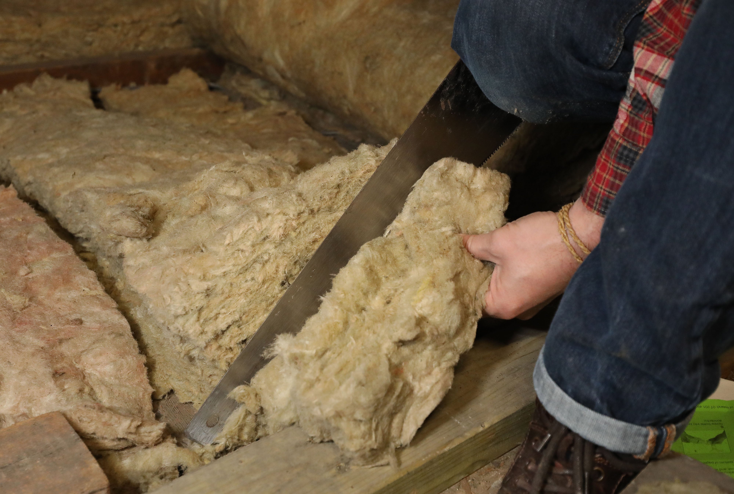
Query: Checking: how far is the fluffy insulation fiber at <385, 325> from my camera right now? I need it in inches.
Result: ~40.2 in
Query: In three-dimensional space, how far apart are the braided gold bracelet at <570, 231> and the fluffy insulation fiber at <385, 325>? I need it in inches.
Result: ~9.1 in
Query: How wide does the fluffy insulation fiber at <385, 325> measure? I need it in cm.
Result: ~16.8 cm
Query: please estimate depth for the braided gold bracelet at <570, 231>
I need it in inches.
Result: ~40.0 in
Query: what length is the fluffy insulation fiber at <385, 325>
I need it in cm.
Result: ~42.6 cm
